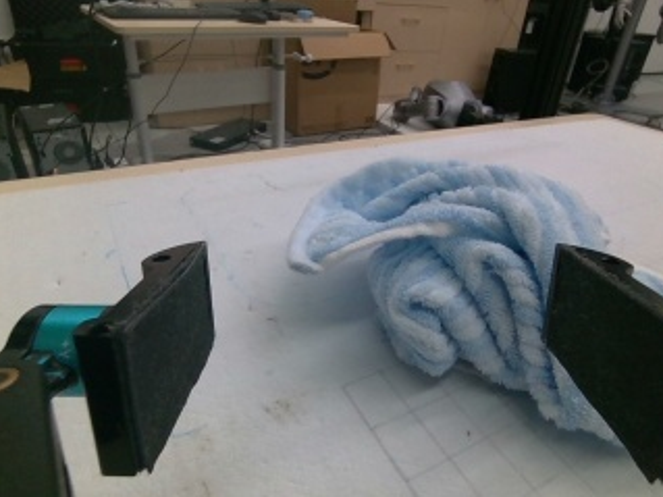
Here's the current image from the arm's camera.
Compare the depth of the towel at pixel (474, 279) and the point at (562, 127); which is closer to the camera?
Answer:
the towel at pixel (474, 279)
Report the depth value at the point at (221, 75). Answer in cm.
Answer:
188.5 cm
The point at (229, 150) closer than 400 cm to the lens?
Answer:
yes
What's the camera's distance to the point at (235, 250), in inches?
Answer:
11.2 in
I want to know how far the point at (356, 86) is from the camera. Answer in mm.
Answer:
2505 mm
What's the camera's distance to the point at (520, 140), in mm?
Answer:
526 mm
